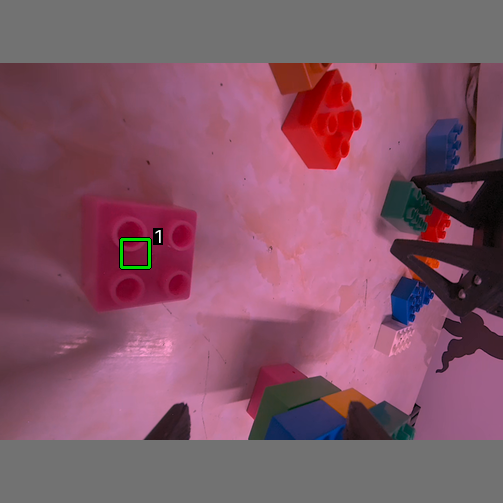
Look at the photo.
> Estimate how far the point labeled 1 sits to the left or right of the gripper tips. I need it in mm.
left 39
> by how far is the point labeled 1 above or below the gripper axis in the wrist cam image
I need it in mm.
up 56
